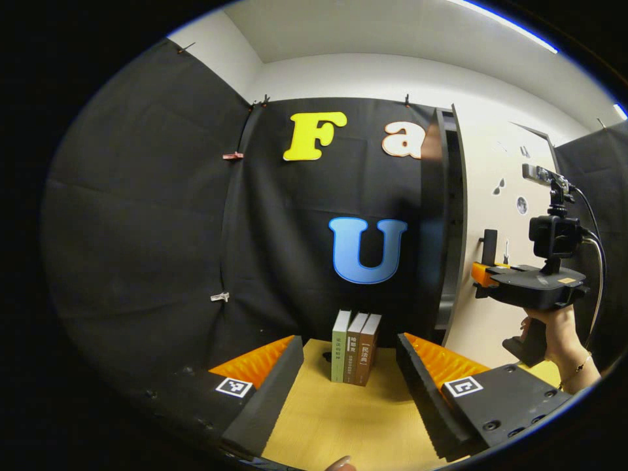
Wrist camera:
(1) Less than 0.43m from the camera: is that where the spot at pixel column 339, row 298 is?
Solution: No
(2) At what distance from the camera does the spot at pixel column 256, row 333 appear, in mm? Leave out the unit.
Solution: 927
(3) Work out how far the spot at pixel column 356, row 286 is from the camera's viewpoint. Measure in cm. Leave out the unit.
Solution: 86.8
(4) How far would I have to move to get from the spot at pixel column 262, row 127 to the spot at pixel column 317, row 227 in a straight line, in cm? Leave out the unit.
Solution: 67.2
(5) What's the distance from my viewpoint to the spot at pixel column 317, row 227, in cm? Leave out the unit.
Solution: 90.3
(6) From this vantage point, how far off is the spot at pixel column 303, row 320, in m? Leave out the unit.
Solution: 0.909
